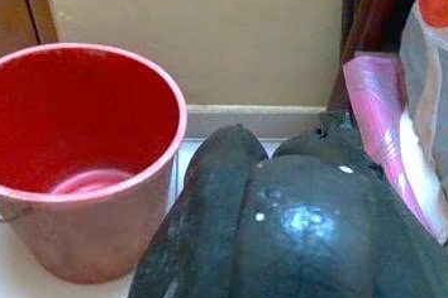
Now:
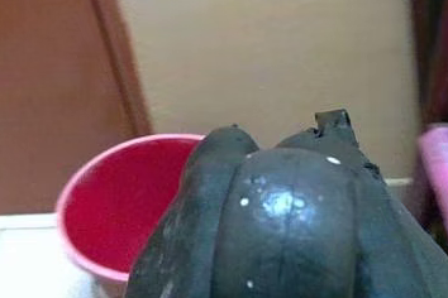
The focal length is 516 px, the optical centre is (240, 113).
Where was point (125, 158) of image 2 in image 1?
[25, 67]
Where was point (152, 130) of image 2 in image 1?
[56, 37]
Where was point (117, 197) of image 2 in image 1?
[14, 110]
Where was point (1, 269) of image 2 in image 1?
out of view
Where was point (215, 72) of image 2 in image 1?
out of view
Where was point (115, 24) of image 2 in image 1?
out of view
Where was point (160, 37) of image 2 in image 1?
out of view
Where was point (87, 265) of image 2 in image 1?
out of view
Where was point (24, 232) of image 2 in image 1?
out of view
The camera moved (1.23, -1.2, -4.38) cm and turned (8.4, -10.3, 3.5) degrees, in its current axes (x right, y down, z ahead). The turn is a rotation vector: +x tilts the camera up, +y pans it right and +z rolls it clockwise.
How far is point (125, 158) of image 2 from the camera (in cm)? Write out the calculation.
In image 1: (25, 67)
Lens distortion: small
With the camera's turn undone = (25, 67) rotated by (-8.4, 10.3, -3.5) degrees = (127, 153)
Parallax in y = 153 - 158 = -5 px, too small to triangulate
Estimated depth: about 82.8 cm
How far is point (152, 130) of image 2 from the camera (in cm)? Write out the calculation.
In image 1: (56, 37)
Lens distortion: small
With the camera's turn undone = (56, 37) rotated by (-8.4, 10.3, -3.5) degrees = (155, 123)
Parallax in y = 123 - 130 = -7 px, too small to triangulate
Estimated depth: about 92.4 cm
